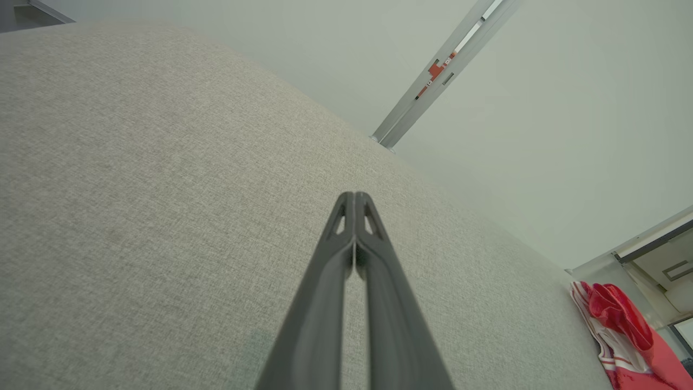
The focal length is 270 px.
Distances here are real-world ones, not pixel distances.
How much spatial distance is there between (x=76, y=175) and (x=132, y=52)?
0.588 ft

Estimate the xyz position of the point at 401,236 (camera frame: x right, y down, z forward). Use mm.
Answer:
(62, 55, 292)

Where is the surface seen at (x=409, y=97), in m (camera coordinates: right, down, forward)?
(0.174, -0.245, 0.720)

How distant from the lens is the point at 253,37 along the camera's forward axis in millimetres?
664

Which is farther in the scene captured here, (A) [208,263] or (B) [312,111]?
(B) [312,111]

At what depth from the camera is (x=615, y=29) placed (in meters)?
0.569

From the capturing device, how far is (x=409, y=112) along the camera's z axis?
744 mm

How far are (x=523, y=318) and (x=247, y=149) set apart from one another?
379mm

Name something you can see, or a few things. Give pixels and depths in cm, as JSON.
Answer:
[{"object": "garment", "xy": [618, 320], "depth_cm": 39.0}]

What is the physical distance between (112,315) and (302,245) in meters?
0.123

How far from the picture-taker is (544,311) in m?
0.366

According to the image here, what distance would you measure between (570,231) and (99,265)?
1239mm

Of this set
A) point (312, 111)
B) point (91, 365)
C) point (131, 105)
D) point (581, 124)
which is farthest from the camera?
point (581, 124)

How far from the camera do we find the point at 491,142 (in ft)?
2.503

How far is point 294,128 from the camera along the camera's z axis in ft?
1.061

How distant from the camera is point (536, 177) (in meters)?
0.814

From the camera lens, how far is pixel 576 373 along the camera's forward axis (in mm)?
312

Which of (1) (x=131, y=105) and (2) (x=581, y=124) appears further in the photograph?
(2) (x=581, y=124)
